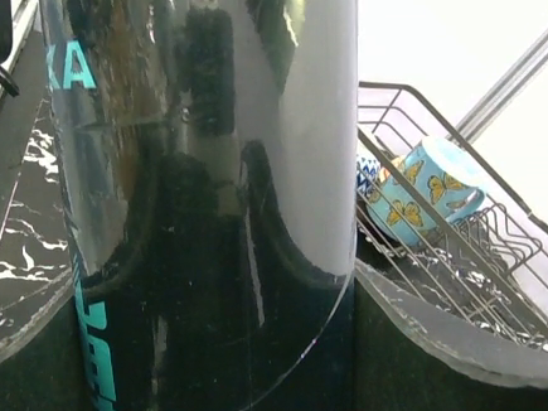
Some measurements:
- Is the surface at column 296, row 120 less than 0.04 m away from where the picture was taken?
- No
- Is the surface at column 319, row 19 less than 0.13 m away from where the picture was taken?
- Yes
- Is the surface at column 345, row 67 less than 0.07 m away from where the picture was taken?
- No
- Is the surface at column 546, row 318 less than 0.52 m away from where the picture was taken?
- No
